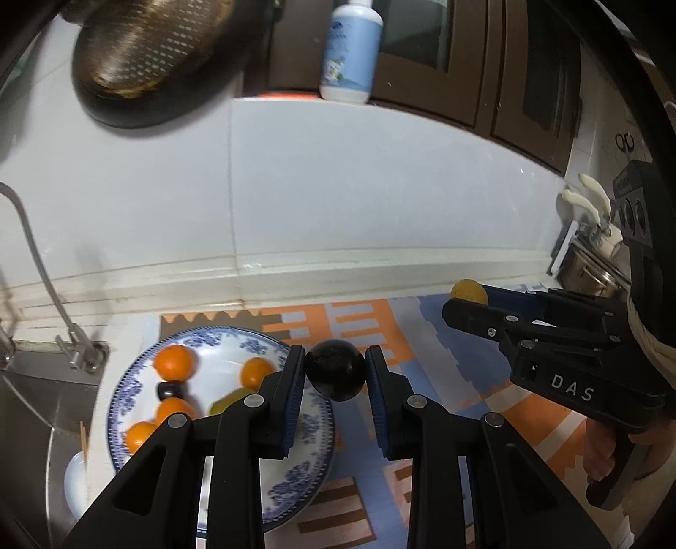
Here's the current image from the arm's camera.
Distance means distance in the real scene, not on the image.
distance between the spot at (208, 84) and the spot at (490, 399):
43.5 cm.
depth of the spot at (424, 295):
37.6 cm.
far object the spot at (248, 340) vs the spot at (519, 350):
The spot at (248, 340).
the spot at (490, 399) compared to the spot at (480, 271), nearer:
The spot at (490, 399).
